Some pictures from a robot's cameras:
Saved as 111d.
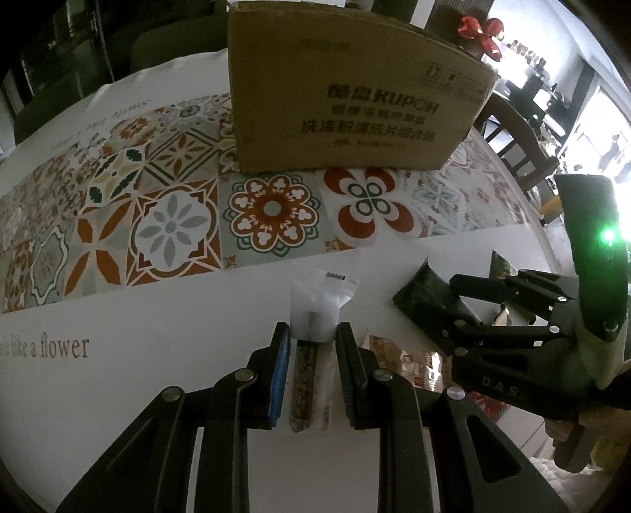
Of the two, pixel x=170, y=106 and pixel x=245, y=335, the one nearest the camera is pixel x=245, y=335.
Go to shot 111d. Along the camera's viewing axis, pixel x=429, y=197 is 0.233m out.
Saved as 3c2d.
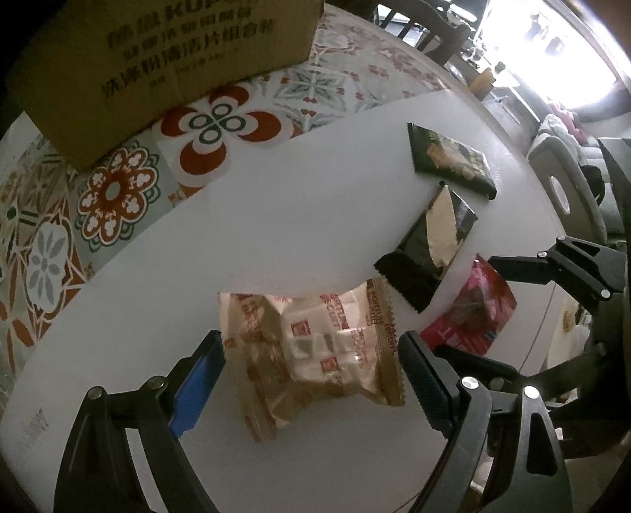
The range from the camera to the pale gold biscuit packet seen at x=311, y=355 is 0.089m.
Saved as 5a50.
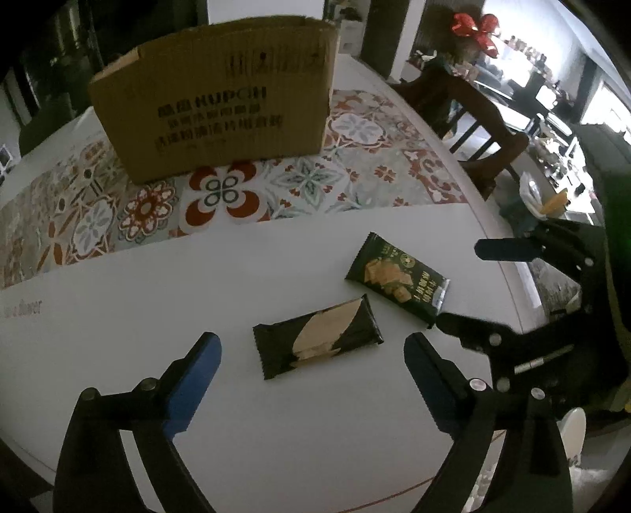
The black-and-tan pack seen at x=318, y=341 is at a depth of 0.163m.
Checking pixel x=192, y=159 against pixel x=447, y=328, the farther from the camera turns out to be pixel x=192, y=159.
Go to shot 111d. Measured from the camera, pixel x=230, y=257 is 0.177m away.
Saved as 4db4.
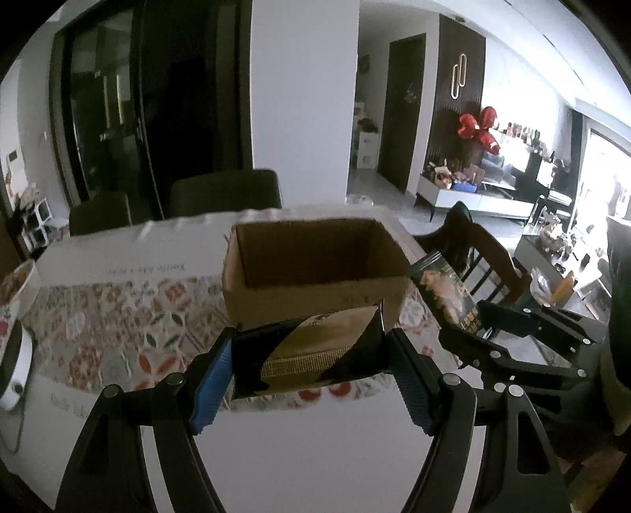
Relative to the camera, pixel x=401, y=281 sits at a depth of 0.277m.
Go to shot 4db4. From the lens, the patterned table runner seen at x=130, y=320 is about 0.377m away.
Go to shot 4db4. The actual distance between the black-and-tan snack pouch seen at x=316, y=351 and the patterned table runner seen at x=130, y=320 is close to 0.461m.
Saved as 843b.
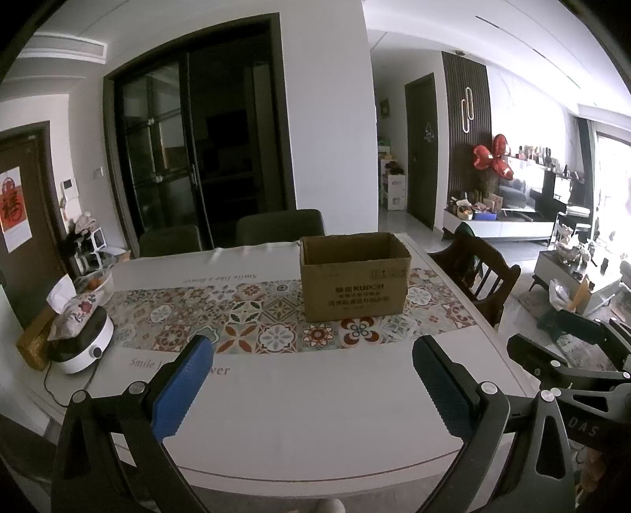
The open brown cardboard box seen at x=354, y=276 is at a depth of 0.485m.
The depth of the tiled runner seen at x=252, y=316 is 0.582m.
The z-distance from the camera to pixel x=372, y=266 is 0.474m.
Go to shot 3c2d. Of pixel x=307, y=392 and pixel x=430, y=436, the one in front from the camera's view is pixel x=307, y=392.
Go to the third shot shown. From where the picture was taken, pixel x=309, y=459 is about 0.136m away.
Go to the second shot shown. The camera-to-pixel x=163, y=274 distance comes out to 0.118m.
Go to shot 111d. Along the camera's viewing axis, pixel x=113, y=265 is 0.159m out.
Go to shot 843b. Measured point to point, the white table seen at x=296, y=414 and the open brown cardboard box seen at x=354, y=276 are 0.285m apart.
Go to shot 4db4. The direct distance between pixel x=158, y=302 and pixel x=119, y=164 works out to 1.526m.
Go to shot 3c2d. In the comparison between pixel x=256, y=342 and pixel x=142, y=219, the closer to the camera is pixel x=256, y=342.
